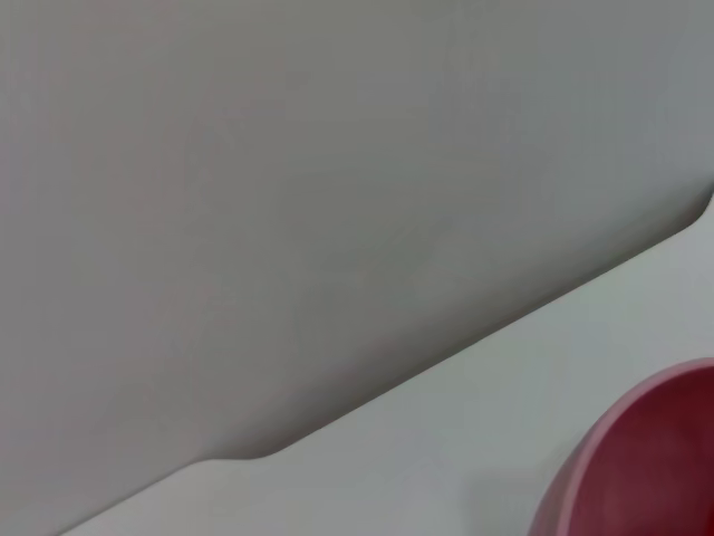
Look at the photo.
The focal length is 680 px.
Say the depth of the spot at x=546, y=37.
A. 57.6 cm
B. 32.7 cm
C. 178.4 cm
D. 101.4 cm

B

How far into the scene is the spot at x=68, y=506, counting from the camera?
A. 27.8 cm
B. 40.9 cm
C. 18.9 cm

B

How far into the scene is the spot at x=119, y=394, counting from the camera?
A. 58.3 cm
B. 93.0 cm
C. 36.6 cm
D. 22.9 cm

C

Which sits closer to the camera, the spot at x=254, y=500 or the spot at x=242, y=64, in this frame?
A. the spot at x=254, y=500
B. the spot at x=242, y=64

B

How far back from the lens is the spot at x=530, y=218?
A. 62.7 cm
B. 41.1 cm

B

